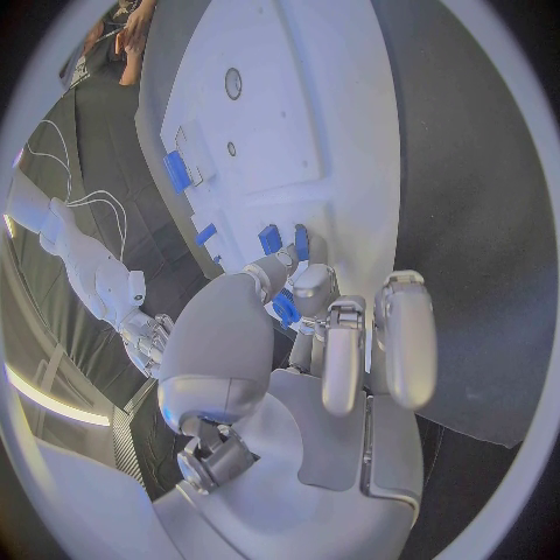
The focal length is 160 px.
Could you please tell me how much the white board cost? The photo can't tell us its price.
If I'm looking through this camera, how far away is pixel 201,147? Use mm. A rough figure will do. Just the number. 154
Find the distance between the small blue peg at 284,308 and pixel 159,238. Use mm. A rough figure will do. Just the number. 1069
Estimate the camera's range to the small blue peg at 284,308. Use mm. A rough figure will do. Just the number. 237
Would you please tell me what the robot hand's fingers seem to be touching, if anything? A small blue piece
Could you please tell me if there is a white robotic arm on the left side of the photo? Yes, there is a white robotic arm on the left side.
